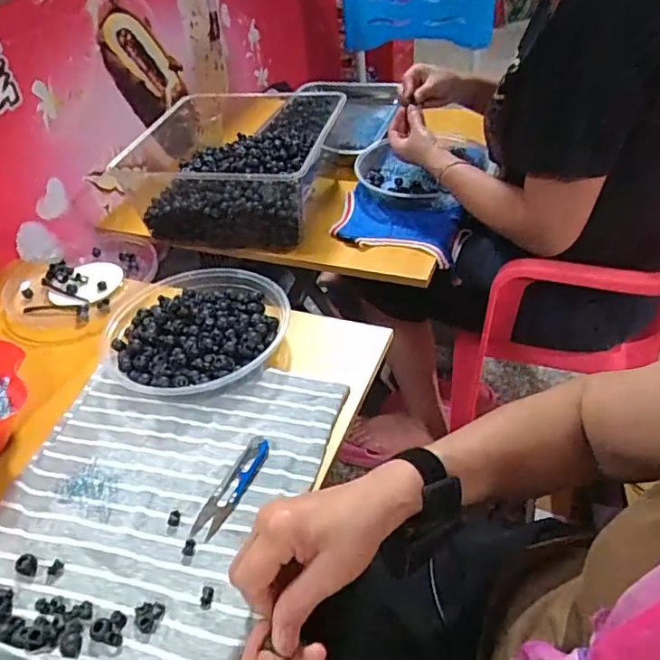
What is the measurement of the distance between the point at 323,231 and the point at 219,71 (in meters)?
0.596

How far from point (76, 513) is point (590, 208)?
2.177ft

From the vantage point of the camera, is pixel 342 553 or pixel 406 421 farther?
pixel 406 421

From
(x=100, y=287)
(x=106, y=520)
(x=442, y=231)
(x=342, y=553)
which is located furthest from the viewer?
(x=442, y=231)

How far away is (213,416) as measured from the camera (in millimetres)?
549

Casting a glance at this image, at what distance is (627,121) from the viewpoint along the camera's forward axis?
26.11 inches

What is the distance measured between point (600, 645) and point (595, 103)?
61.6 cm

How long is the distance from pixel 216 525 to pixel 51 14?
2.577 feet

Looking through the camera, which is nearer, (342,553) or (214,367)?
(342,553)

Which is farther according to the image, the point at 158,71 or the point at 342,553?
the point at 158,71

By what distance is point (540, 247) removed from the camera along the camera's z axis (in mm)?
735

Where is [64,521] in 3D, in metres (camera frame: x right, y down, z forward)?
(-0.232, 0.167, 0.478)

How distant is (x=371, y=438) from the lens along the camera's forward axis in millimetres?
1095

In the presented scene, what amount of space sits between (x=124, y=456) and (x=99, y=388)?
4.21 inches

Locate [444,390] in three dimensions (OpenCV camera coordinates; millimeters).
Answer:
(267, 140, 1276)

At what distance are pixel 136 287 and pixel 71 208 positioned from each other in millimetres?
278

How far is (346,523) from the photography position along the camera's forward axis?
0.366 meters

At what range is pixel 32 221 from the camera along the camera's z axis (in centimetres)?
84.1

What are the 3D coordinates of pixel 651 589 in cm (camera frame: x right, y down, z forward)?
(15.0, 12.1, 25.5)

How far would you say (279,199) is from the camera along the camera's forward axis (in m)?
0.787

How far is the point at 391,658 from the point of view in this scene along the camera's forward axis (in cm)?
48.7

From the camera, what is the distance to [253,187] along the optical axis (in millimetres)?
802

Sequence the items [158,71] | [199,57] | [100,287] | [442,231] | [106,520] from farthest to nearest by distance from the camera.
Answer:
1. [199,57]
2. [158,71]
3. [442,231]
4. [100,287]
5. [106,520]
